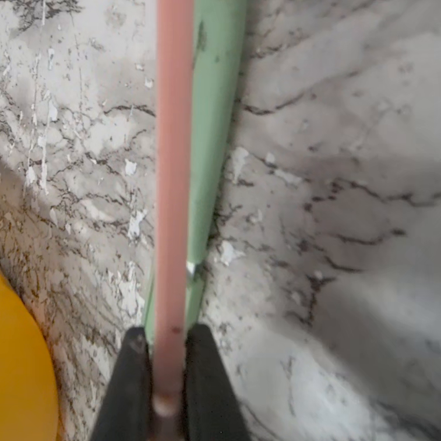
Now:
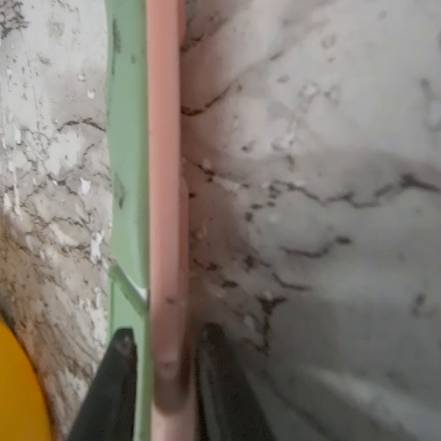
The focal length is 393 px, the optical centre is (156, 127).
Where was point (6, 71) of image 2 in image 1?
[47, 50]
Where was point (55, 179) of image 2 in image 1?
[95, 158]
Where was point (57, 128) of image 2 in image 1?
[103, 111]
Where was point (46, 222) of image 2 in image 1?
[78, 198]
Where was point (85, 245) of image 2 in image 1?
[122, 222]
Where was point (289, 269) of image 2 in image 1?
[342, 253]
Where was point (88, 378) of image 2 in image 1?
[109, 345]
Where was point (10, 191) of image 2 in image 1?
[36, 165]
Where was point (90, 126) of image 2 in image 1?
[143, 113]
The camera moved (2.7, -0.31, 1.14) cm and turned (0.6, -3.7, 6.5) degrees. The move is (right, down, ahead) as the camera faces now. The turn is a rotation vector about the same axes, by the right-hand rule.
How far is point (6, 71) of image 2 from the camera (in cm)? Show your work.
Same point in image 1: (47, 50)
Lens distortion: small, but non-square pixels can throw off triangulation
Depth by eye ~ 19.1 cm
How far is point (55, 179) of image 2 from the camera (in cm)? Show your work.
Same point in image 1: (95, 158)
Lens distortion: small
Without the rotation = (95, 158) rotated by (-0.6, 3.7, -6.5) degrees = (125, 167)
Shift in x = 125 - 55 = 70 px
Pixels from centre = 125 - 156 = -31 px
Depth = (focal length * move right - pixels from centre * move ahead) / shift = (393 * 2.7 - (-31) * 1.14) / 70 = (1061.1 - (-35.34)) / 70 = 1096.44 / 70 = 15.7 cm
